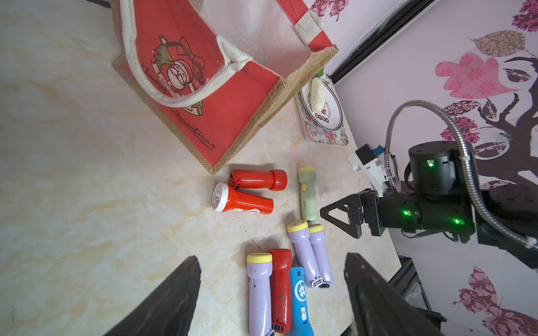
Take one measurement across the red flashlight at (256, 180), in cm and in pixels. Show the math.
Physical span: about 12.6 cm
Endpoints: (229, 180), (287, 180)
Span in pixels = 287 - 229 = 58 px
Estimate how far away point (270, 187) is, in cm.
40.7
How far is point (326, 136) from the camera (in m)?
0.63
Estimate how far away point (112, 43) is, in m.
0.34
